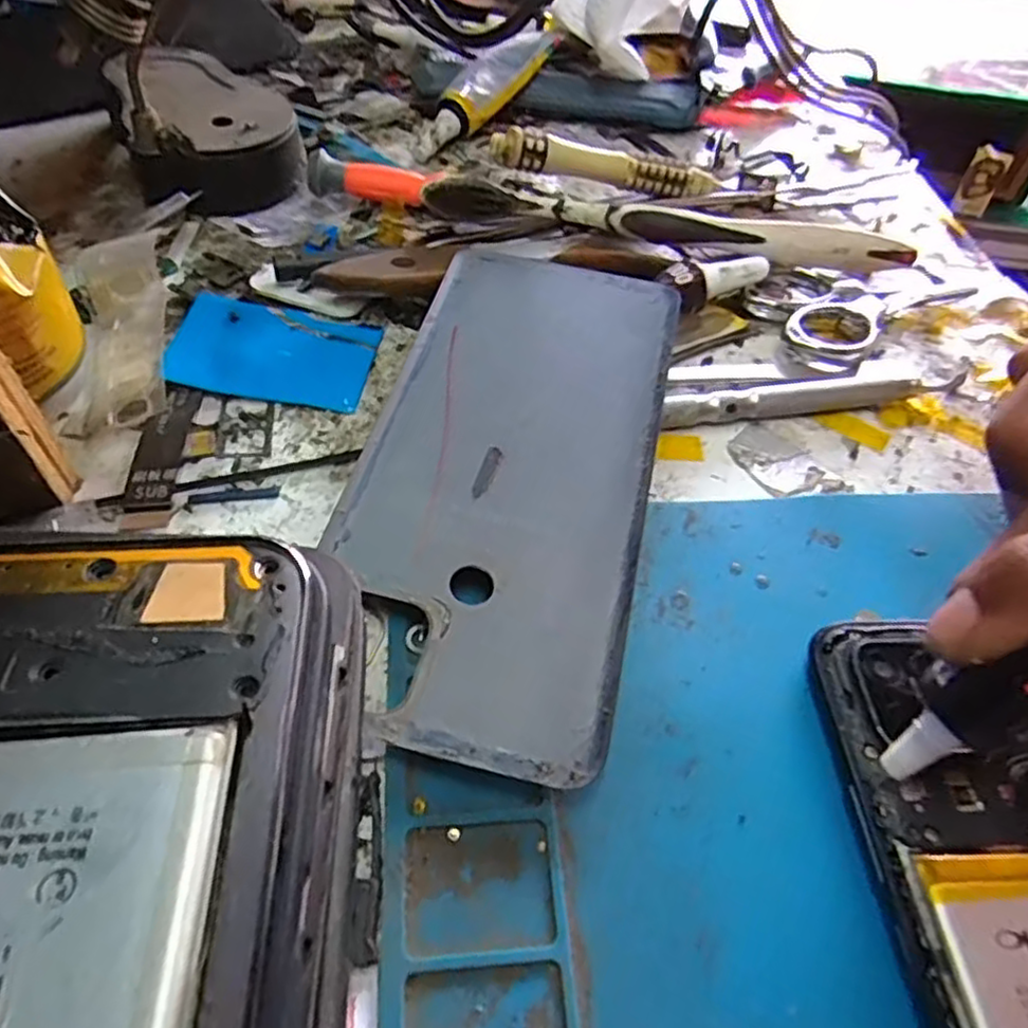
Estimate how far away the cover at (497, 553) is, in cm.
18.7
